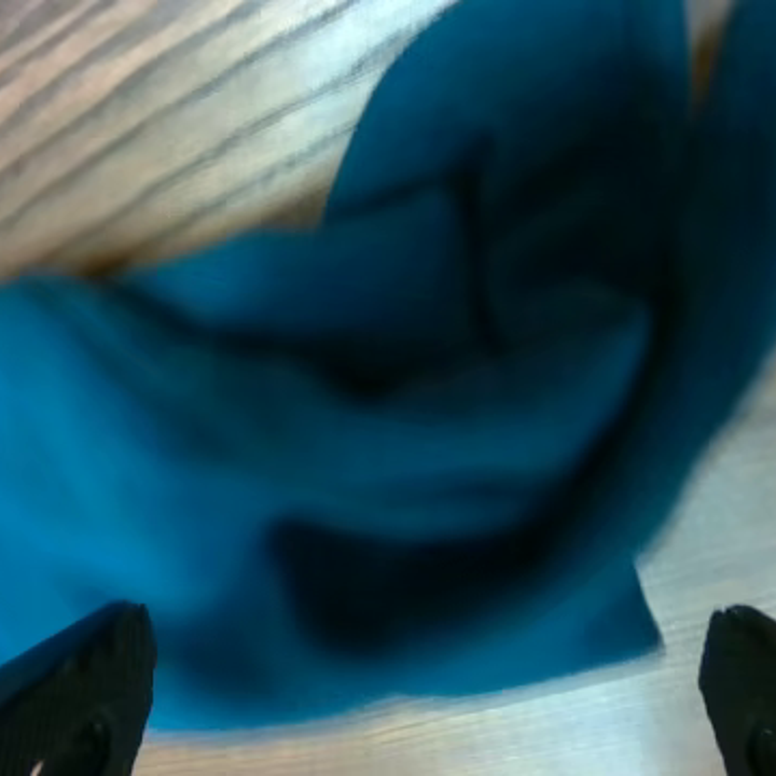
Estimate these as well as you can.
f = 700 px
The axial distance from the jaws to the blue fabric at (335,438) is 3.1 inches.
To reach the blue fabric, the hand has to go left.
